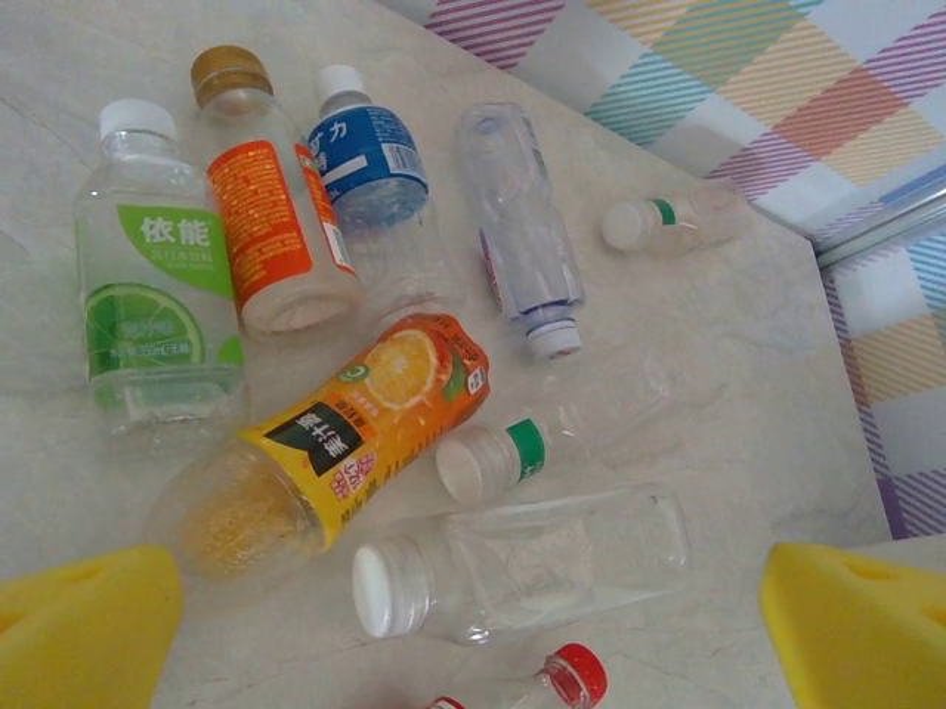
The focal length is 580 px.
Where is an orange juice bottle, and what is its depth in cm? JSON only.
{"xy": [263, 505], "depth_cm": 22.5}
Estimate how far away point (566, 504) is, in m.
0.271
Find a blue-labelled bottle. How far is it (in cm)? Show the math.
Location: (526, 250)
Opposite edges: (485, 103), (557, 356)
Size in the image = √((557 - 485)² + (356 - 103)²) = 263 px
Physical size ≈ 18.3 cm
Distance = focal length × physical size / size in the image = 580 × 18.3 / 263 = 40.4 cm
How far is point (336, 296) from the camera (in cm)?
27.6
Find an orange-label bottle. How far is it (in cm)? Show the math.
Location: (346, 439)
Opposite edges: (343, 368), (413, 458)
Size in the image = √((413 - 343)² + (458 - 368)²) = 114 px
Physical size ≈ 5.3 cm
Distance = focal length × physical size / size in the image = 580 × 5.3 / 114 = 27.0 cm
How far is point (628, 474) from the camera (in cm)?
41.3
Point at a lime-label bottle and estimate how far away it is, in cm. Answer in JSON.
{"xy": [163, 328], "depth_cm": 22.5}
